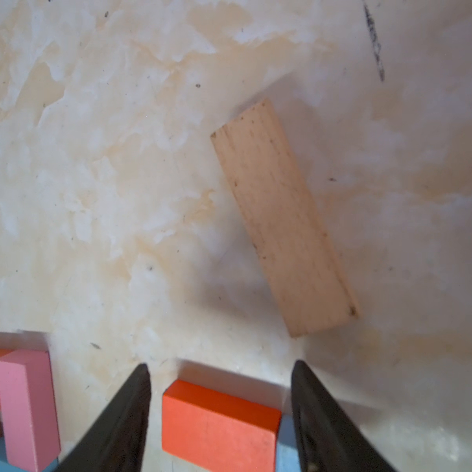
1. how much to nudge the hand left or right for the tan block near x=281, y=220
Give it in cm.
About 2.2 centimeters to the right, I think.
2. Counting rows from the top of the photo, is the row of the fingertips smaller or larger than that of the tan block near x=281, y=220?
The row number is larger for the fingertips.
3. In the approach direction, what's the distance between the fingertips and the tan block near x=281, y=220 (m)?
Close to 0.021 meters.
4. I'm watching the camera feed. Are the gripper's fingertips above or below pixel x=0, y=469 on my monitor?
In the shot, the gripper's fingertips are above pixel x=0, y=469.
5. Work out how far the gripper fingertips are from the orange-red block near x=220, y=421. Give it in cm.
It's 2.3 centimeters.
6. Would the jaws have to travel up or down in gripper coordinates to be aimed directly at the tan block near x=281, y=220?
You'd move up.
